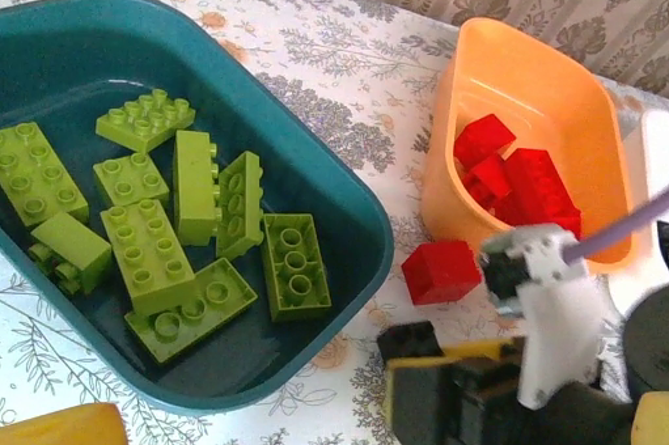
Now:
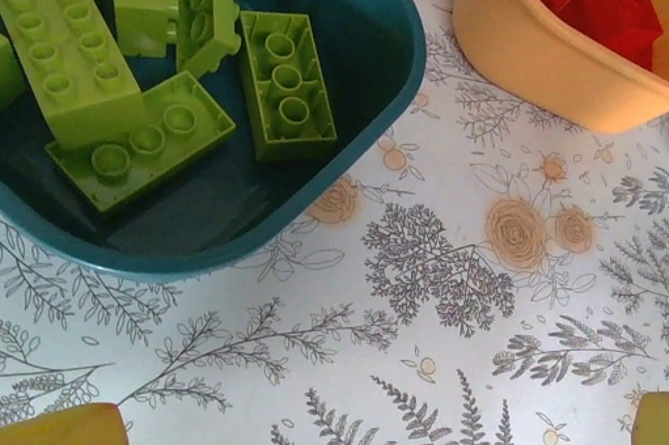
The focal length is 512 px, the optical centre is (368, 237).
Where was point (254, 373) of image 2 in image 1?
out of view
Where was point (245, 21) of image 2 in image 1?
[266, 221]
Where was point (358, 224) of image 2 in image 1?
[347, 369]
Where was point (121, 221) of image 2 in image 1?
[170, 369]
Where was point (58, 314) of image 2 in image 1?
hidden
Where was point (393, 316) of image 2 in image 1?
[374, 443]
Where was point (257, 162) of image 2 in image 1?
[272, 323]
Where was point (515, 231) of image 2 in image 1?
hidden
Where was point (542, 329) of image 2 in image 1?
out of view
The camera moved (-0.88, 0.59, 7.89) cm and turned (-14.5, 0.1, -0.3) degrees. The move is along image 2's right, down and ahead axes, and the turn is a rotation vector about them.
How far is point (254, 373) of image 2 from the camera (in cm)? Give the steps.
Match in image 1: out of view, so can't triangulate
Estimated depth ≈ 20.3 cm
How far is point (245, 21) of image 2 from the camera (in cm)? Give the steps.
Match in image 1: (266, 221)
Lens distortion: small
With the camera's turn undone = (266, 221) rotated by (14.5, -0.1, 0.3) degrees = (261, 87)
Disparity in y = 87 - 21 = 66 px
Pixels from centre = 87 - 237 = -150 px
Depth = (focal length · move down - pixels from centre · move ahead) / disparity = (512 · 0.59 - (-150) · 7.89) / 66 = (302.08 - (-1183.5)) / 66 = 1485.58 / 66 = 22.5 cm
